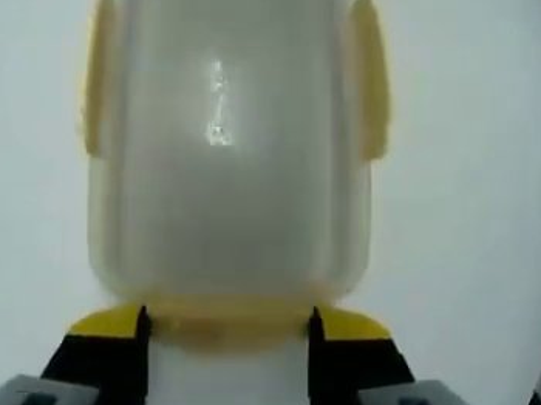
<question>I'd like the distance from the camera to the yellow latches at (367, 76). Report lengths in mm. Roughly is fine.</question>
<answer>134</answer>
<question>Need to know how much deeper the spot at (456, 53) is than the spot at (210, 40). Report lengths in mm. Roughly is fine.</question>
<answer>22</answer>
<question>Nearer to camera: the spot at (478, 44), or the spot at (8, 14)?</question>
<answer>spot at (8, 14)</answer>
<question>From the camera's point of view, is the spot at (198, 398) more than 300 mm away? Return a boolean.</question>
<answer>False</answer>
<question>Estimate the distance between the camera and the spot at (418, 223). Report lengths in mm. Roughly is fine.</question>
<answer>145</answer>
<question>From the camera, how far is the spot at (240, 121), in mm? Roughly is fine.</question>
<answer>126</answer>
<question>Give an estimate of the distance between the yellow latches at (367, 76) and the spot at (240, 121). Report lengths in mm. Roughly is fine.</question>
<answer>61</answer>
